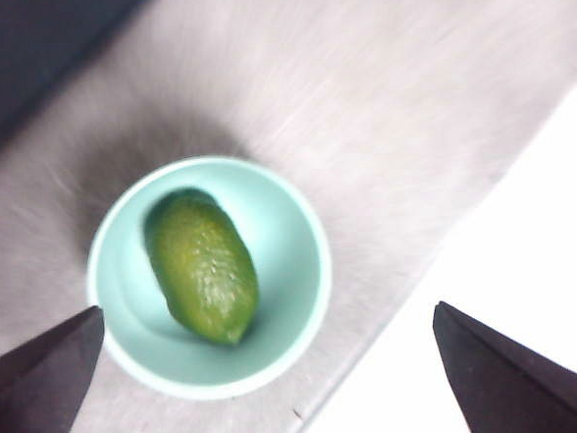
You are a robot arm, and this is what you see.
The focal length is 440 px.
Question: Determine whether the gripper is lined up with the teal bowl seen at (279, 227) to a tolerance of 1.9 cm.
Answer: No

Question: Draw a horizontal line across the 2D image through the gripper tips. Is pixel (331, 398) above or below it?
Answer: In the 2D image, pixel (331, 398) is below the gripper tips.

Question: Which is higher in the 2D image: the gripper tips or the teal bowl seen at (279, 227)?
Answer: In the 2D image, the teal bowl seen at (279, 227) appears higher than the gripper tips.

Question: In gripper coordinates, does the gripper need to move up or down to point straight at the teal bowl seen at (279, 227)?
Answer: You'd move down.

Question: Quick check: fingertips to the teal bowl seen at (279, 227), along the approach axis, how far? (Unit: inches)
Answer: 5.3 in from the fingertips.

